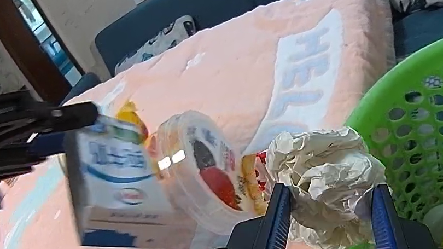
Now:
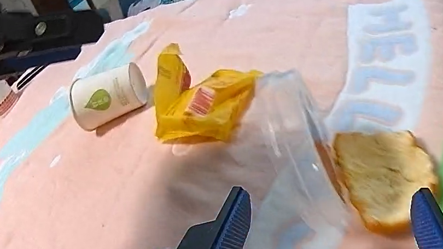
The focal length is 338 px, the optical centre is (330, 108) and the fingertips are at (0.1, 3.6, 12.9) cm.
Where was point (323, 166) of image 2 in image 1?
[216, 194]
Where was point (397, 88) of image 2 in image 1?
[307, 108]
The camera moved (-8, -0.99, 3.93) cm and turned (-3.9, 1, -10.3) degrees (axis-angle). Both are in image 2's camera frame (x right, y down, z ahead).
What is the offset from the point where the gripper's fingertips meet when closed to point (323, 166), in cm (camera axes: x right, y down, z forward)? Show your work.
Match in image 1: (216, 194)
Lens distortion: too large to triangulate
Depth by eye ≈ 15.4 cm
Right of the camera = (x − centre x) × depth / focal length = (323 − 330) × 15.4 / 338 = -0.3 cm
Down from the camera = (y − centre y) × depth / focal length = (166 − 108) × 15.4 / 338 = 2.6 cm
From the fingertips = (right, down, depth) − fingertips = (-0.3, 2.6, 15.4) − (0.1, 3.6, 12.9) = (-0.4, -1.0, 2.5) cm
Would closing now pinch that exact spot? no
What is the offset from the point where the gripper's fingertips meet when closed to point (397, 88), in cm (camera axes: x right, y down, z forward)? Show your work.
Match in image 1: (307, 108)
Lens distortion: small
Without the rotation = (307, 108) rotated by (3.9, -1, 10.3) degrees = (303, 80)
Disparity in x = 303 − 397 = -94 px
Pixels from centre = 303 − 330 = -27 px
Depth = (focal length × move right − pixels from centre × move ahead) / disparity = (338 × (-8) − (-27) × 3.93) / (-94) = (-2704 − (-106.11)) / (-94) = -2597.89 / (-94) = 27.6 cm
Right of the camera = (x − centre x) × depth / focal length = (397 − 330) × 27.6 / 338 = 5.5 cm
Down from the camera = (y − centre y) × depth / focal length = (88 − 108) × 27.6 / 338 = -1.6 cm
From the fingertips = (right, down, depth) − fingertips = (5.5, -1.6, 27.6) − (0.1, 3.6, 12.9) = (5.4, -5.2, 14.7) cm
Would closing now pinch that exact spot? no
